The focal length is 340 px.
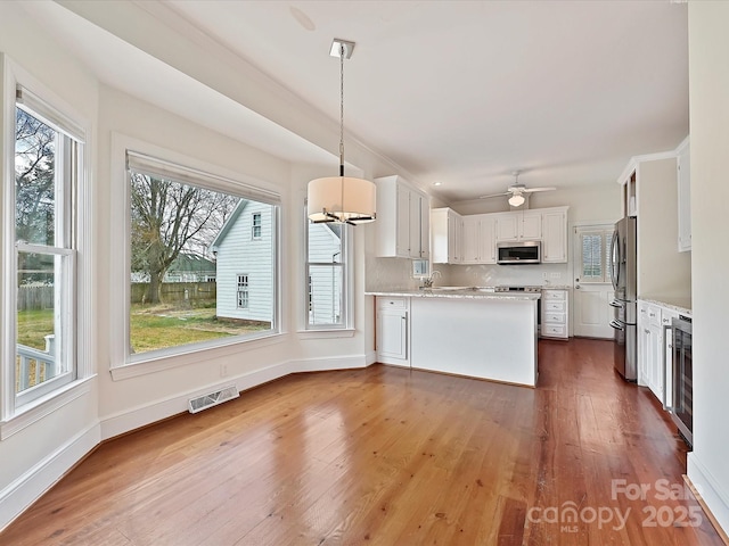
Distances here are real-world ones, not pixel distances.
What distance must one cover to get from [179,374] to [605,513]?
3.00 m

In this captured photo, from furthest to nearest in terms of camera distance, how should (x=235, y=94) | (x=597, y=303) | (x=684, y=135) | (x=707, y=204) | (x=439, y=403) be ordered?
(x=597, y=303)
(x=684, y=135)
(x=439, y=403)
(x=235, y=94)
(x=707, y=204)

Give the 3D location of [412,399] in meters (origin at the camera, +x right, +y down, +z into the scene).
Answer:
(0.46, 1.20, 3.24)

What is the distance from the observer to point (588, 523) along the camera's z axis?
1.60 meters

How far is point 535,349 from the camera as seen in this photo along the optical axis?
361cm

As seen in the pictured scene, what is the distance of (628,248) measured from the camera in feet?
12.4

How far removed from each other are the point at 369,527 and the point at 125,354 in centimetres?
211

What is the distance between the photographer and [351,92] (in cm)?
303

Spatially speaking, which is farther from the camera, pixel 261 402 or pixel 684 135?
pixel 684 135

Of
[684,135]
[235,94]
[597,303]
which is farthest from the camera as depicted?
[597,303]

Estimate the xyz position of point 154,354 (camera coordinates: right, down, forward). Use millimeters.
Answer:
(-1687, 654, 2762)

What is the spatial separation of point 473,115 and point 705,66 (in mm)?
1903

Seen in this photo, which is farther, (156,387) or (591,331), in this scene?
(591,331)

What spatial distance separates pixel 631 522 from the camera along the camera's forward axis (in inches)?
63.2

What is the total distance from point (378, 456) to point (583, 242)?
5979 mm

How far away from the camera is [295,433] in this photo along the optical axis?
253 cm

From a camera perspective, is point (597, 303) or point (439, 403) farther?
point (597, 303)

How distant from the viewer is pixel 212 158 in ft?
10.3

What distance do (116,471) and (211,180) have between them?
2.31 m

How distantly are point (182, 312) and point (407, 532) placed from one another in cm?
252

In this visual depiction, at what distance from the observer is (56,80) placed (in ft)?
6.45

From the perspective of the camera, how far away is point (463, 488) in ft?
6.17

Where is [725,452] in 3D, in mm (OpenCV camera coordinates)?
(1649, 820, 1573)
